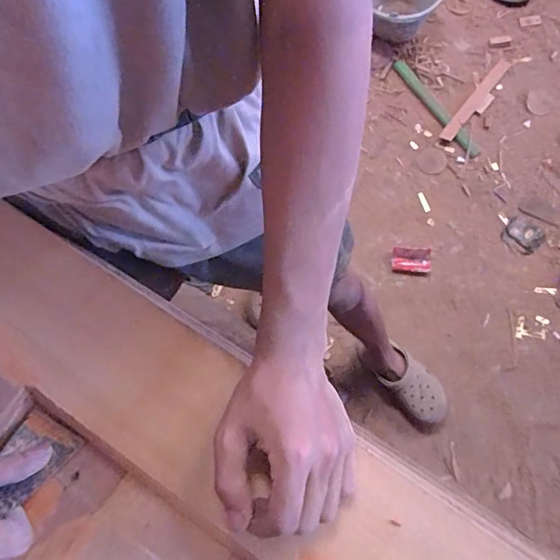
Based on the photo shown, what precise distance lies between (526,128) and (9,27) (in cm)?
150.8

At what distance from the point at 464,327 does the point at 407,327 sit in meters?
0.15

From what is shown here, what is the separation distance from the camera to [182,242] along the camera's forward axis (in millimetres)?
541

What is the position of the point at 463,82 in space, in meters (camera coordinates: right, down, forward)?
(0.597, -0.643, 1.489)

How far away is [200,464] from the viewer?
1.184 feet

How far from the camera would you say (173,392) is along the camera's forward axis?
376mm

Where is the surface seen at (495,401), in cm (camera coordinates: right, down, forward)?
(57.0, 31.9, 122.6)

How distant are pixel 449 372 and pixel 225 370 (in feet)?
3.42

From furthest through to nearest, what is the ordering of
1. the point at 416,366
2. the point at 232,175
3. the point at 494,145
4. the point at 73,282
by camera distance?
the point at 494,145 → the point at 416,366 → the point at 232,175 → the point at 73,282

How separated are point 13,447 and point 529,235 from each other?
1.33 m

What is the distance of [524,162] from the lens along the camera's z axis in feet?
4.56

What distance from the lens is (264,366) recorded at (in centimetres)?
33.4

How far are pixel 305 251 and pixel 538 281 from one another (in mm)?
1192

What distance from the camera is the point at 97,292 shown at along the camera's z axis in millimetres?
407

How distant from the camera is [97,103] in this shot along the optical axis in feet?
0.92

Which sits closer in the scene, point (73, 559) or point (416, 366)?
point (73, 559)

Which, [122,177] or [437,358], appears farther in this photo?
[437,358]

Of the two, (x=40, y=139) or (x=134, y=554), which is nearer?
(x=40, y=139)

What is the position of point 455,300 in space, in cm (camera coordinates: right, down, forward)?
(49.6, 5.7, 130.9)

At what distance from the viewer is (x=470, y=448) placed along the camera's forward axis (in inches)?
46.82

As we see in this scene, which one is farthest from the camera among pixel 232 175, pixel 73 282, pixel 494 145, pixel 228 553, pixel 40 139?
pixel 494 145

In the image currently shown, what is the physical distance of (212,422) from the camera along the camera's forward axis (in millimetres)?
367

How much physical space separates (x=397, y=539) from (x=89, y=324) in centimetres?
28.1
